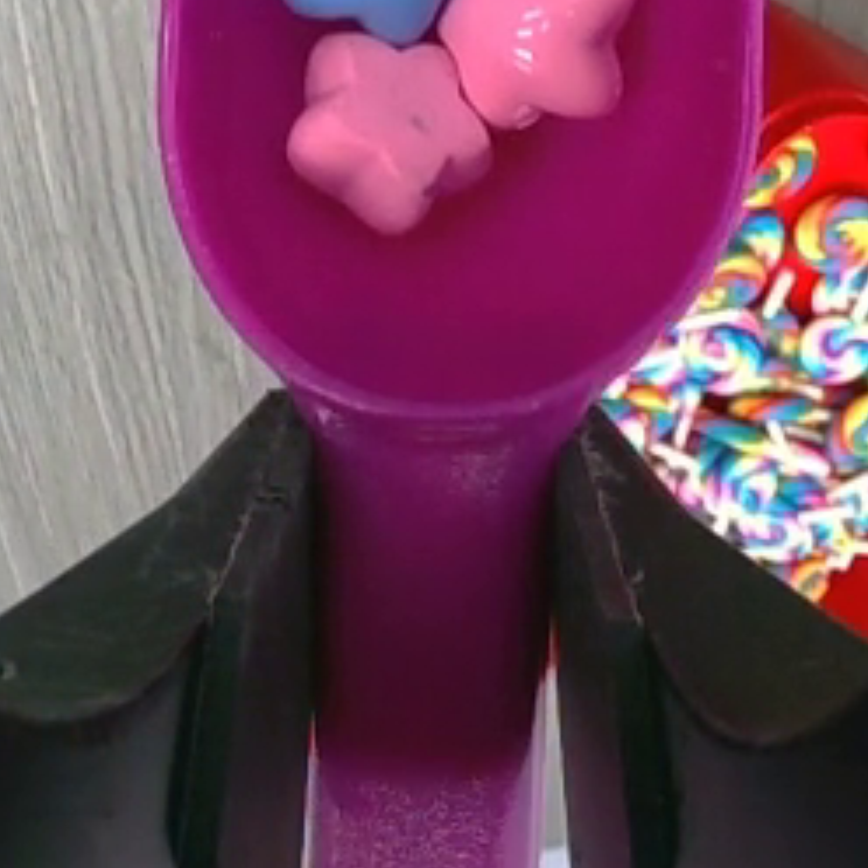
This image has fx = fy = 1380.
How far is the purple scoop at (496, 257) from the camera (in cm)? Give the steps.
Actual size ≈ 4.7 cm
Edges: (193, 252), (711, 261)
Apparent size = √((711 − 193)² + (261 − 252)²) = 518 px
Distance = focal length × actual size / apparent size = 1380 × 4.7 / 518 = 12.5 cm
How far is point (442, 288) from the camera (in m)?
0.125
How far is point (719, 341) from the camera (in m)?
0.393
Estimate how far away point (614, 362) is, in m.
0.122
